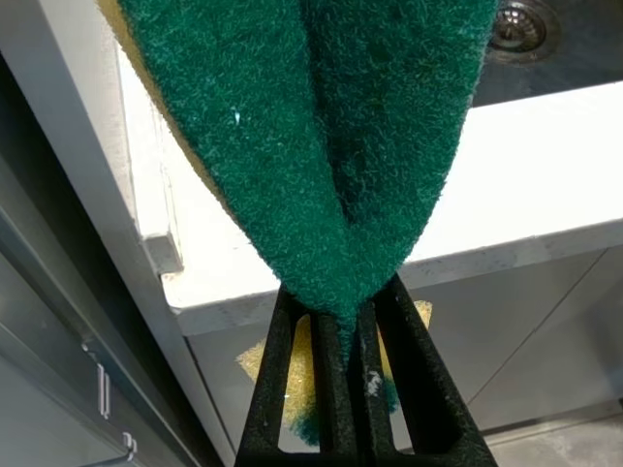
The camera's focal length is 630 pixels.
> Compute the depth of the surface at (50, 263) in camera coordinates. Report lengths in cm.
~28.6 cm
> Camera-to-surface at (477, 153) range? Report lengths in cm.
~40.5 cm
> Calculate the distance from the surface at (567, 160) to the surface at (50, 263). Report lengths in cm.
~31.0 cm
> Need the closer of the surface at (42, 37) and the surface at (567, 160) to the camera.
the surface at (42, 37)
> Estimate how far from the lens the surface at (47, 64) is. Report lengths in cm.
~21.1 cm
> Please verify whether the lens is less than 10 cm from the surface at (15, 59).
no
> If I'm looking through this camera, how far away is the surface at (171, 256)? Report lengths in cm.
~32.7 cm
